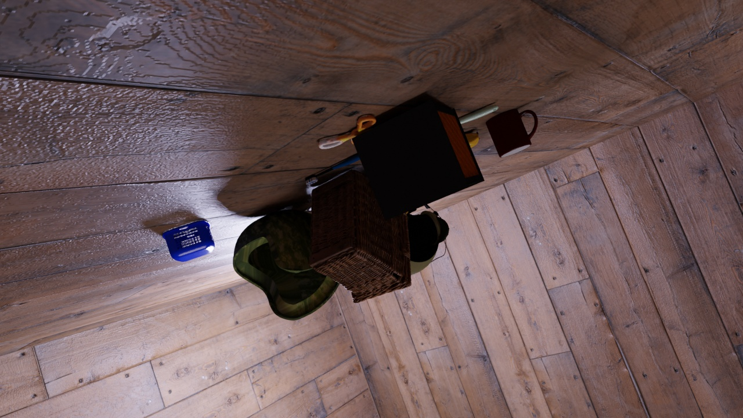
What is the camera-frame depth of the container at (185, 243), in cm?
111.7
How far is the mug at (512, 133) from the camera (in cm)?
115.7
